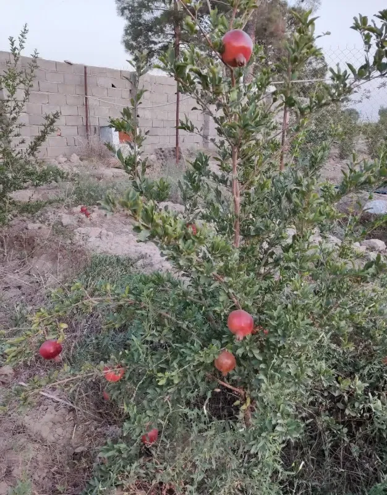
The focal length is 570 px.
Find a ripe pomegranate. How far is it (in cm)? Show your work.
Location: (237, 48)
Endpoints: (235, 66), (238, 29)
Apparent size = √((238 - 235)² + (66 - 29)²) = 37 px
Actual size ≈ 10.0 cm
Distance from the camera = focal length × actual size / apparent size = 570 × 10.0 / 37 = 154.1 cm
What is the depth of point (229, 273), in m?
1.643
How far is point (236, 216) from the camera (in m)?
1.813
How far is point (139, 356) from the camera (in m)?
1.858
